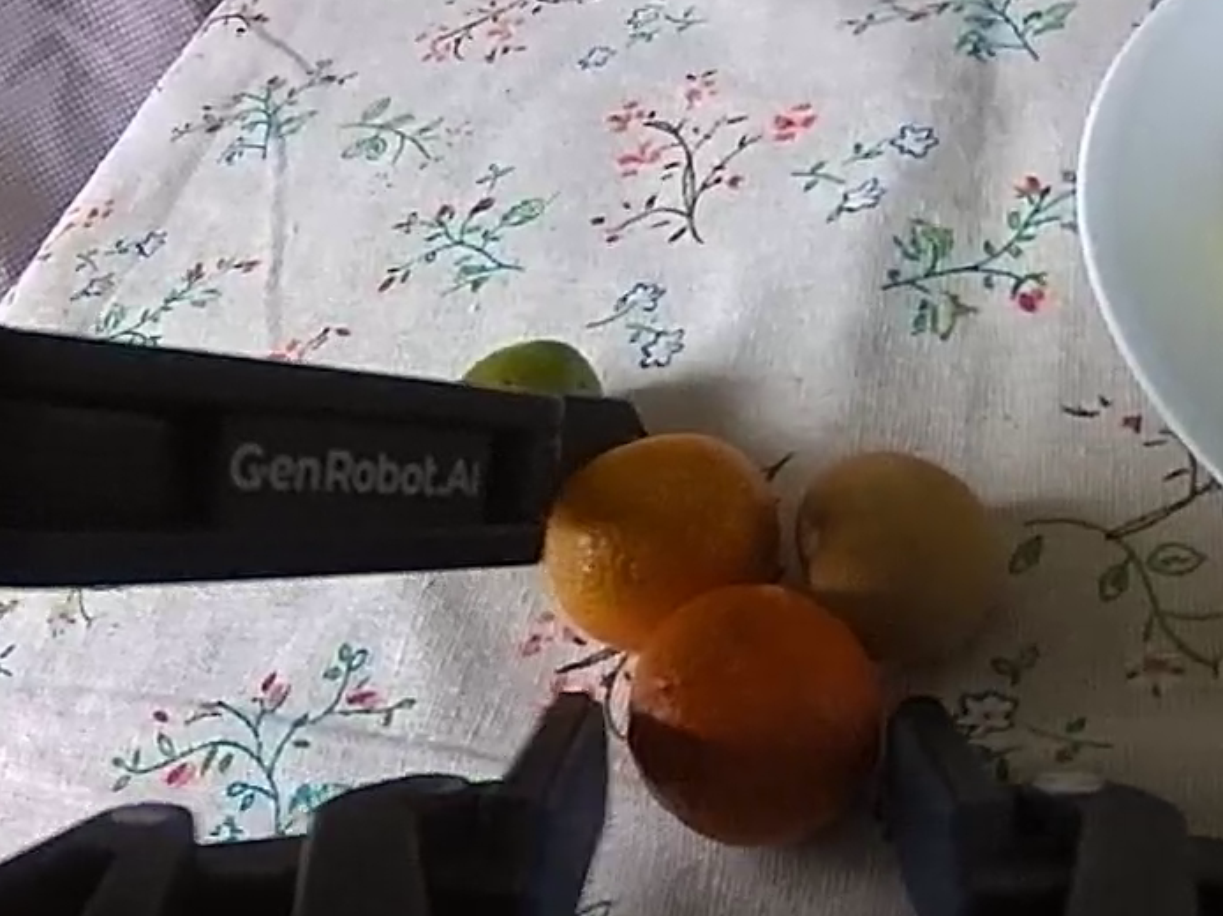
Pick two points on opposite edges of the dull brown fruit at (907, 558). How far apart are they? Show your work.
Real size ≈ 3.0 cm
Endpoints: (819, 472), (979, 628)
Size in pixels = sqrt((979 - 819)^2 + (628 - 472)^2) = 223 px
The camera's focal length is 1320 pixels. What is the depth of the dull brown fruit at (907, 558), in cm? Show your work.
Distance from the camera = focal length * real size / size in pixels = 1320 * 3.0 / 223 = 17.8 cm
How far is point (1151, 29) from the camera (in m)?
0.236
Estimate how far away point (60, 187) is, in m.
0.572
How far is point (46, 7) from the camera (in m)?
0.518
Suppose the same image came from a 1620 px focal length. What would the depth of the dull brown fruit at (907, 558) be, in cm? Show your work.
Distance from the camera = focal length * real size / size in pixels = 1620 * 3.0 / 223 = 21.8 cm
